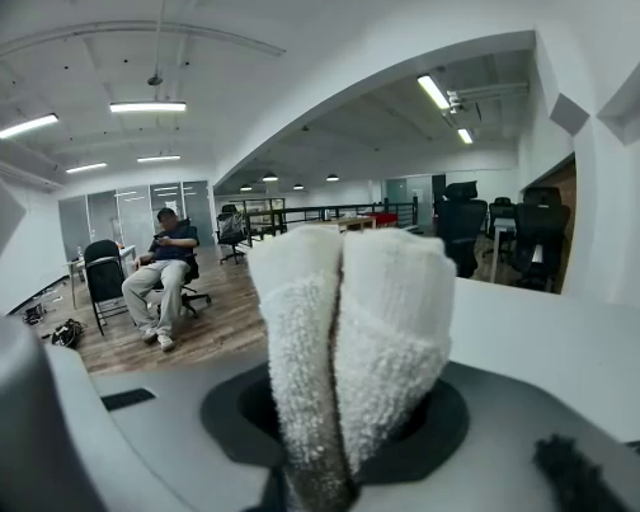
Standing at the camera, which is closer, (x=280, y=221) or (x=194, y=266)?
(x=194, y=266)

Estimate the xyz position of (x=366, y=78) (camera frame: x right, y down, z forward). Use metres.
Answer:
(0.368, -1.559, 1.254)

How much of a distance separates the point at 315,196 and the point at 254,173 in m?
2.150

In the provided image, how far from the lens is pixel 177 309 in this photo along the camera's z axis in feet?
4.801

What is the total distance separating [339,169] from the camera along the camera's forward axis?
16.469ft

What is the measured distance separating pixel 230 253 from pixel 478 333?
5.302m

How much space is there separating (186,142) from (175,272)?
5771 mm

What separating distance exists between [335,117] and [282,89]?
2.404 meters

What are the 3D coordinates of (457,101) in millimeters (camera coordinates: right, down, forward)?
(2221, -2576, 2107)

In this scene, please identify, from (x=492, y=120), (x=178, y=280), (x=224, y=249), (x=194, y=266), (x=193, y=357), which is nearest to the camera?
(x=193, y=357)

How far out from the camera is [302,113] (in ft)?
6.440

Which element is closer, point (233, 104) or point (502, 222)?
point (502, 222)

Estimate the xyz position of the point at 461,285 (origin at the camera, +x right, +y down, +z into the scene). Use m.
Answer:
(0.375, 0.082, 0.428)

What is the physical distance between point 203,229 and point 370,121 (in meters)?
6.143

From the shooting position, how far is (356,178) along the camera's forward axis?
4.881 m

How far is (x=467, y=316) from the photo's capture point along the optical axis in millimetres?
296

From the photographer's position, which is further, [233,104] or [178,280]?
[233,104]

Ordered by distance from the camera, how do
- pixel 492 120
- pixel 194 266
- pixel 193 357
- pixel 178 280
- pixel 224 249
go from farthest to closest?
pixel 224 249, pixel 492 120, pixel 194 266, pixel 178 280, pixel 193 357

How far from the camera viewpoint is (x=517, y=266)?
1.225 metres

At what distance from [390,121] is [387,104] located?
2.642 feet

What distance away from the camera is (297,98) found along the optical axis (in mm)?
1993

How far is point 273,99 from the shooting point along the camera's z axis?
2.399m

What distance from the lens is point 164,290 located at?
1412 mm
